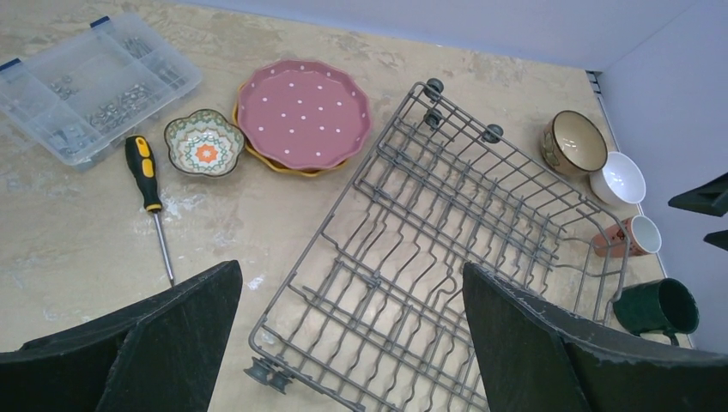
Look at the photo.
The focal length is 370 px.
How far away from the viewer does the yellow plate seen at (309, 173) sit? 53.6 centimetres.
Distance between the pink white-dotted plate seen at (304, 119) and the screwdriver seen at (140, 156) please 22.2 centimetres.
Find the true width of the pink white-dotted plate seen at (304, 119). 19.3 centimetres.
